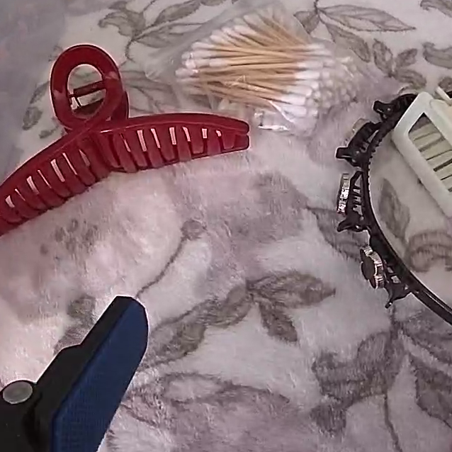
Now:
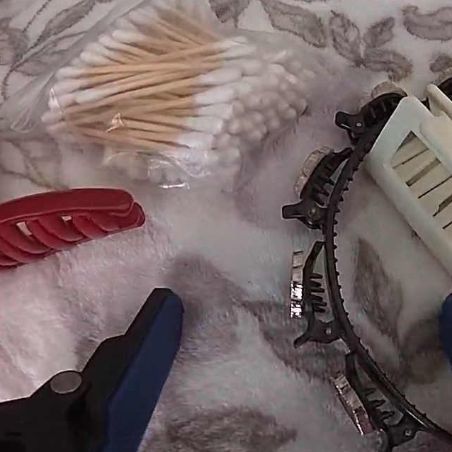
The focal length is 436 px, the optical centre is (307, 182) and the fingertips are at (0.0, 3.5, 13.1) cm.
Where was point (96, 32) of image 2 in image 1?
[215, 25]
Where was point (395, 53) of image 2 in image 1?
[415, 72]
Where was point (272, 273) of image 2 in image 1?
[327, 191]
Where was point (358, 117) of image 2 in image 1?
[389, 105]
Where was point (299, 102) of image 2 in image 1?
[352, 92]
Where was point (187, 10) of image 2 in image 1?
[280, 22]
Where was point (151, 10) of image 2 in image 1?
[257, 17]
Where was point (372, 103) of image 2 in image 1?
[398, 98]
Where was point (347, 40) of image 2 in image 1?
[384, 59]
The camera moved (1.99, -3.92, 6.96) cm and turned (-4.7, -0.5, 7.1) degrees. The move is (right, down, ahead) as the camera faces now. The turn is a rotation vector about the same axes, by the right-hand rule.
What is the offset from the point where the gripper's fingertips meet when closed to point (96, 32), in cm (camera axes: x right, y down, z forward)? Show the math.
In image 1: (215, 25)
Lens distortion: too large to triangulate
Depth by eye ~ 13.8 cm
Right of the camera ~ -7.7 cm
Down from the camera ~ -5.4 cm
Offset = (right, down, depth) - fingertips = (-7.7, -5.4, 13.8) - (0.0, 3.5, 13.1) = (-7.7, -8.9, 0.7) cm
Would closing now pinch that exact spot? no
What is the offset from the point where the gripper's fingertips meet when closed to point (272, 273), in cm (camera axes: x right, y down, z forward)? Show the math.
In image 1: (327, 191)
Lens distortion: small
Corrected for the turn = (327, 191) rotated by (4.7, 0.5, -7.1) degrees = (330, 153)
Shift in y = 153 - 273 = -120 px
Pixels from centre = 153 - 182 = -29 px
Depth = (focal length * move down - pixels from centre * move ahead) / shift = (436 * (-3.92) - (-29) * 6.96) / (-120) = (-1709.12 - (-201.84)) / (-120) = -1507.28 / (-120) = 12.6 cm
Right of the camera = (x - centre x) * depth / focal length = (272 - 307) * 12.6 / 436 = -1.0 cm
Down from the camera = (y - centre y) * depth / focal length = (273 - 182) * 12.6 / 436 = 2.6 cm
Offset = (right, down, depth) - fingertips = (-1.0, 2.6, 12.6) - (0.0, 3.5, 13.1) = (-1.0, -0.9, -0.5) cm
Would closing now pinch that exact spot? yes
